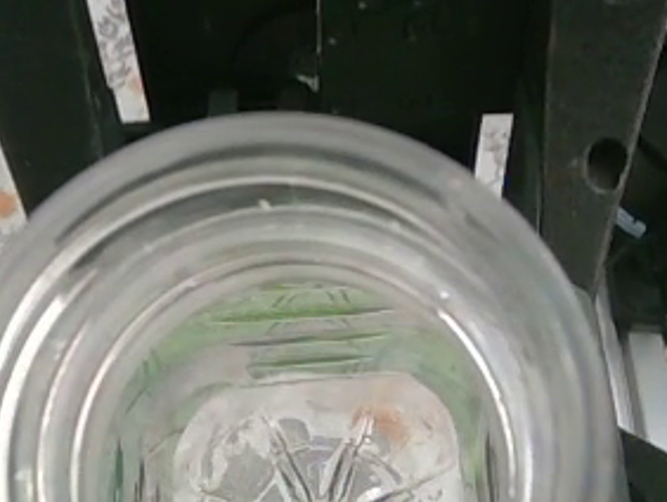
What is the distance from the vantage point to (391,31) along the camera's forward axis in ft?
0.55

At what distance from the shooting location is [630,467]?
0.10 m

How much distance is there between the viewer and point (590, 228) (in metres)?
0.17

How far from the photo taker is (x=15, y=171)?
0.546 ft

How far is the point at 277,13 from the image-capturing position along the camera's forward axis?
7.08 inches

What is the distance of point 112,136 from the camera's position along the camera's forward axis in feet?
0.56

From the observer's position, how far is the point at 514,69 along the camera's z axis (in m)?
0.18

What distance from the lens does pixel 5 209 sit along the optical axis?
58.5 centimetres
